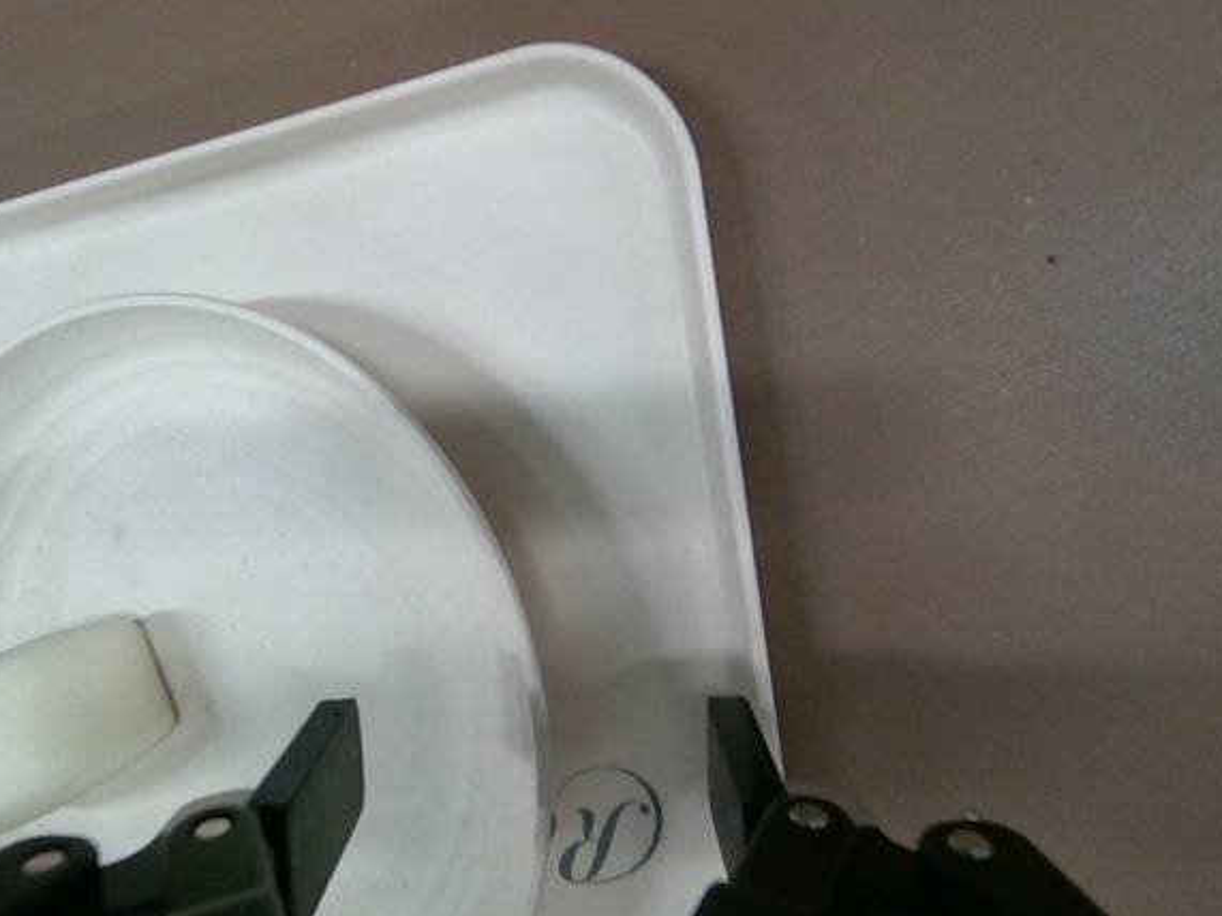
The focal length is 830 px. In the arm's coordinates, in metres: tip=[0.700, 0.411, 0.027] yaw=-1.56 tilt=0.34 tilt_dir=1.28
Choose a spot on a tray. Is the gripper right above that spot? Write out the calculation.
Tray: pixel (484, 227)
Going straight down, the gripper lands at: (573, 691)
Error right in the picture ≈ -0.020 m
Error up in the picture ≈ 0.105 m
Picture right, in the arm's axes = (cos(yaw), sin(yaw)) = (cos(-1.56), sin(-1.56)) = (0.011, -1.000)
Picture up, in the arm's axes = (-sin(yaw), cos(yaw)) = (1.000, 0.011)
Move = error right × picture right + error up × picture up = -0.020 × (0.011, -1.000) + 0.105 × (1.000, 0.011) = (0.105, 0.021) m
Target = tip + move = (0.700, 0.411) + (0.105, 0.021) = (0.805, 0.432) m
Distance to move = √(0.105² + 0.021²) = 0.107 m
Lined up (within 0.02 m)? 0.107 ≥ 0.02, so no
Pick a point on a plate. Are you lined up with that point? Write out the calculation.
Plate: pixel (170, 459)
Going straight down, the gripper lands at: (573, 691)
Error right in the picture ≈ -0.105 m
Error up in the picture ≈ 0.052 m
Picture right, in the arm's axes = (cos(yaw), sin(yaw)) = (cos(-1.56), sin(-1.56)) = (0.011, -1.000)
Picture up, in the arm's axes = (-sin(yaw), cos(yaw)) = (1.000, 0.011)
Move = error right × picture right + error up × picture up = -0.105 × (0.011, -1.000) + 0.052 × (1.000, 0.011) = (0.051, 0.106) m
Target = tip + move = (0.700, 0.411) + (0.051, 0.106) = (0.751, 0.517) m
Distance to move = √(0.051² + 0.106²) = 0.118 m
Lined up (within 0.02 m)? 0.118 ≥ 0.02, so no
